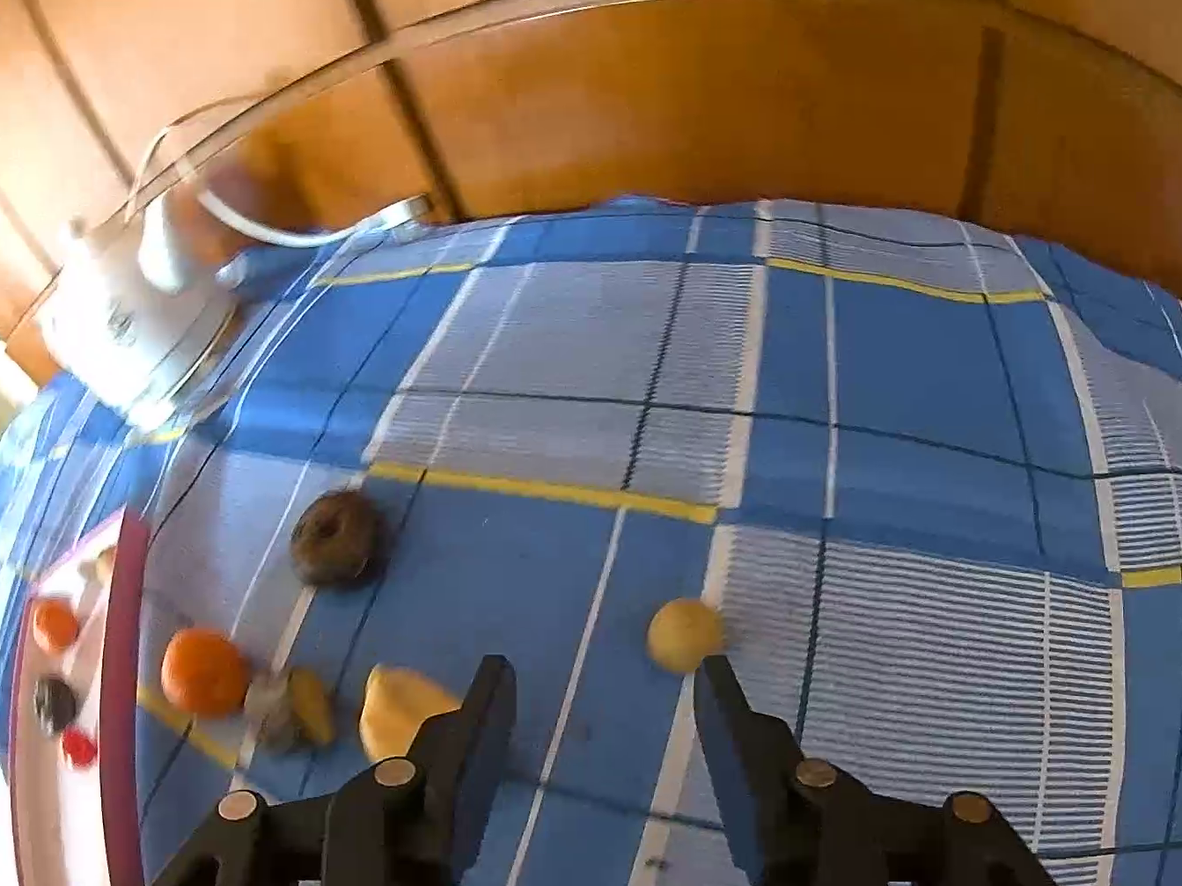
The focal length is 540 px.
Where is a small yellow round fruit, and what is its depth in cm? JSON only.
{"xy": [686, 631], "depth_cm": 16.4}
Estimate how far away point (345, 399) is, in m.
0.274
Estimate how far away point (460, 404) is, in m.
0.253
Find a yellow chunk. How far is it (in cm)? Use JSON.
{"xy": [402, 699], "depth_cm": 16.2}
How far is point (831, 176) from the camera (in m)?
0.277
